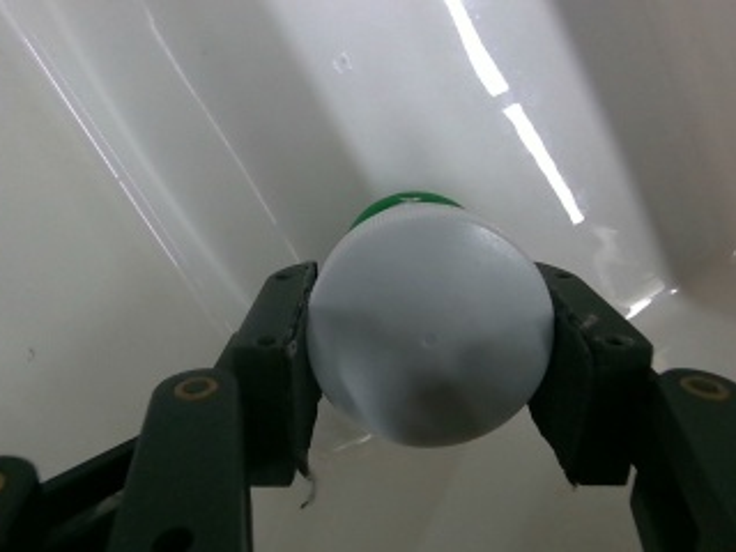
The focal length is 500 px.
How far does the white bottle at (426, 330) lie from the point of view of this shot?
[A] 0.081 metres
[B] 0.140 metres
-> A
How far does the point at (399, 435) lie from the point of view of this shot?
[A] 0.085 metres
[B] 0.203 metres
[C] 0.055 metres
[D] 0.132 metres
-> A
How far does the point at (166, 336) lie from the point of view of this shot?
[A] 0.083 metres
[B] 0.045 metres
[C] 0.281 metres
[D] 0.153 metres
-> D
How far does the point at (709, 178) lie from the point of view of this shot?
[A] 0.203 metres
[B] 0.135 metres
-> B
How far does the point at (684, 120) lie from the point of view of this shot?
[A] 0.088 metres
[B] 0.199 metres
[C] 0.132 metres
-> C
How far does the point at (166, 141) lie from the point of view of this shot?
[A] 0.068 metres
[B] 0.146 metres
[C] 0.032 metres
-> B
